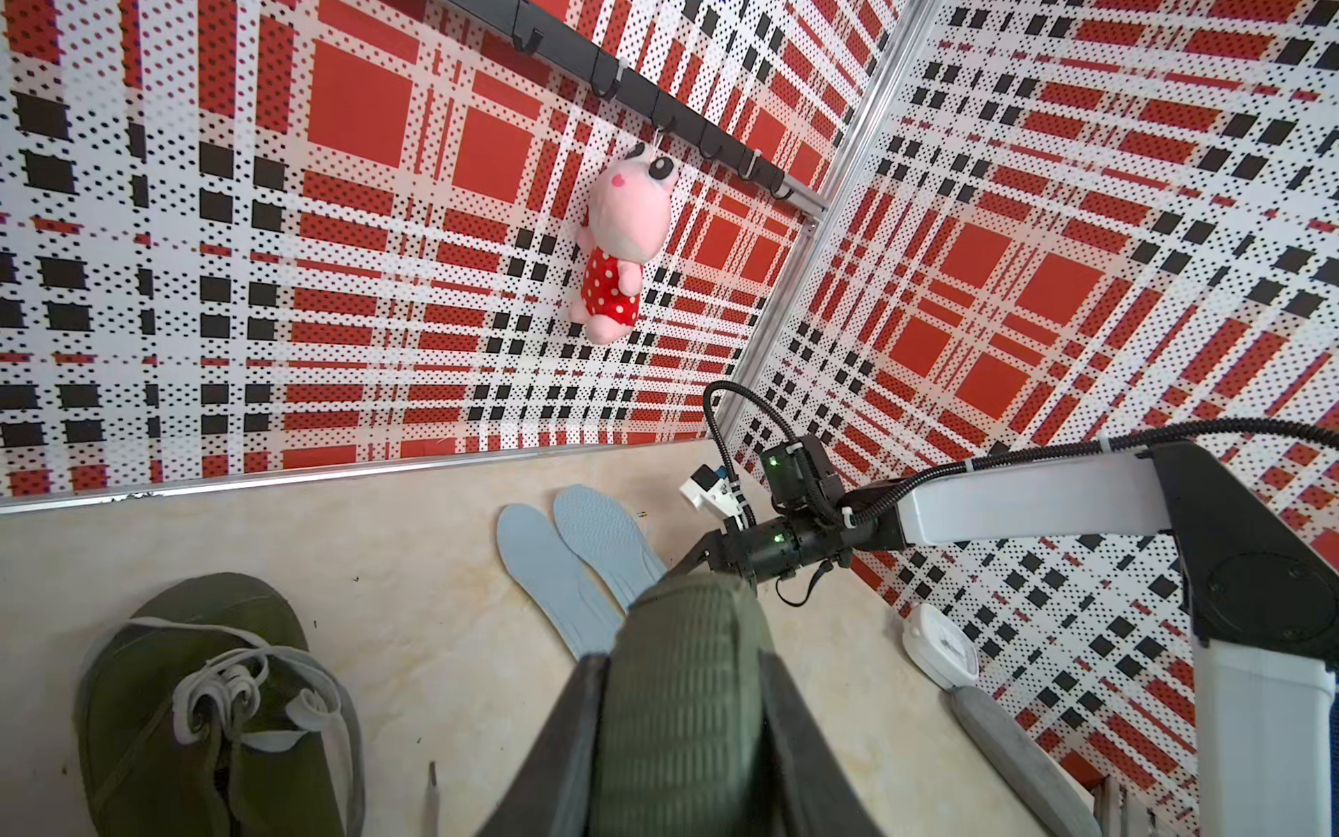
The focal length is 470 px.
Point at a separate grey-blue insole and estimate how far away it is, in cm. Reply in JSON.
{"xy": [541, 562], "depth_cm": 50.7}
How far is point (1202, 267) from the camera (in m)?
0.533
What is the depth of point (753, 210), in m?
0.741
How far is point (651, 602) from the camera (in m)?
0.087
